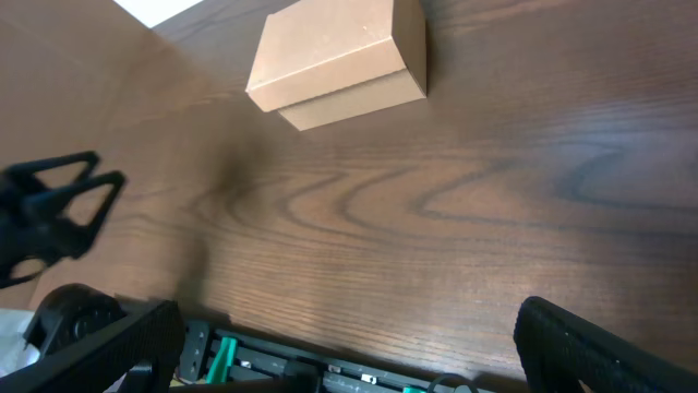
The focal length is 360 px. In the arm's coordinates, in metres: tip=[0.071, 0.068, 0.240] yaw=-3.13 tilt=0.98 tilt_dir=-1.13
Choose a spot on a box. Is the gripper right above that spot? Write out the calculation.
Box: pixel (340, 64)
Going straight down, the gripper lands at: (507, 346)
Offset right in the picture ≈ -0.103 m
Offset up in the picture ≈ 0.272 m
Picture right, in the arm's axes = (cos(yaw), sin(yaw)) = (cos(-3.13), sin(-3.13)) = (-1.000, -0.012)
Picture up, in the arm's axes = (-sin(yaw), cos(yaw)) = (0.012, -1.000)
Move = offset right × picture right + offset up × picture up = -0.103 × (-1.000, -0.012) + 0.272 × (0.012, -1.000) = (0.106, -0.271) m
New position = tip + move = (0.071, 0.068) + (0.106, -0.271) = (0.177, -0.203) m
Length of the move = √(0.106² + (-0.271)²) = 0.291 m
Lined up (within 0.02 m)? 0.291 ≥ 0.02, so no
